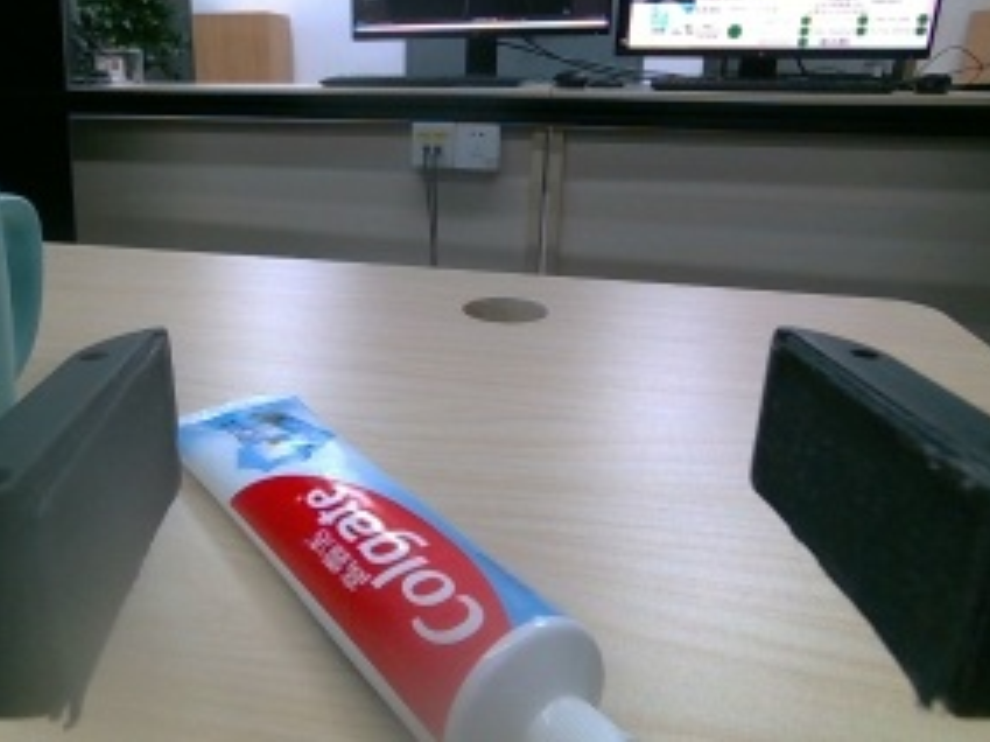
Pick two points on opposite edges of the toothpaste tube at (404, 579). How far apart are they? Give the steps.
True size ≈ 3.5 cm
Opposite edges: (346, 652), (447, 527)
Apparent size = sqrt((447 - 346)^2 + (652 - 527)^2) = 161 px
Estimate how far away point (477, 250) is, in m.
1.495
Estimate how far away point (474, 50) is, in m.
1.815
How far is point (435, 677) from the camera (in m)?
0.140
